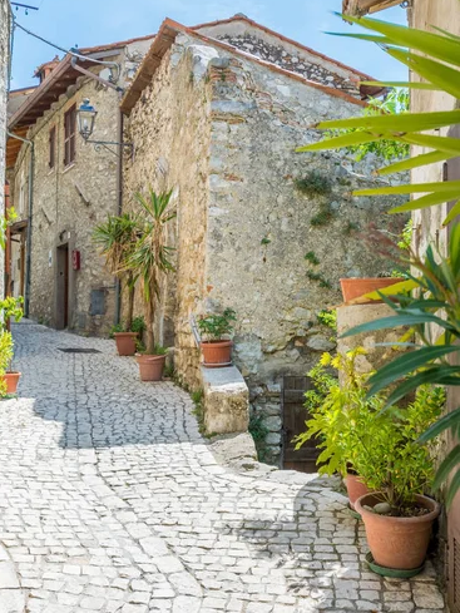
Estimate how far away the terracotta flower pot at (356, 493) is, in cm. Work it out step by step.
Edge pixels: (346, 474), (354, 507)
Actual size ≈ 18.1 cm
Apparent size = sqrt((354 - 346)^2 + (507 - 474)^2) = 34 px
Focal length ≈ 700 px
Distance = focal length * actual size / apparent size = 700 * 18.1 / 34 = 372.6 cm
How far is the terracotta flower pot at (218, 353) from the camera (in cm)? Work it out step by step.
Edge pixels: (201, 353), (231, 353)
Actual size ≈ 28.4 cm
Apparent size = 231 - 201 = 30 px
Distance = focal length * actual size / apparent size = 700 * 28.4 / 30 = 662.7 cm
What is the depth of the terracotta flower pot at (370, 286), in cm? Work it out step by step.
Edge pixels: (339, 283), (401, 279)
Actual size ≈ 39.8 cm
Apparent size = sqrt((401 - 339)^2 + (283 - 279)^2) = 62 px
Distance = focal length * actual size / apparent size = 700 * 39.8 / 62 = 449.4 cm
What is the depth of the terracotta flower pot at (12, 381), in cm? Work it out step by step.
Edge pixels: (12, 371), (12, 395)
Actual size ≈ 23.9 cm
Apparent size = 395 - 371 = 24 px
Distance = focal length * actual size / apparent size = 700 * 23.9 / 24 = 697.1 cm
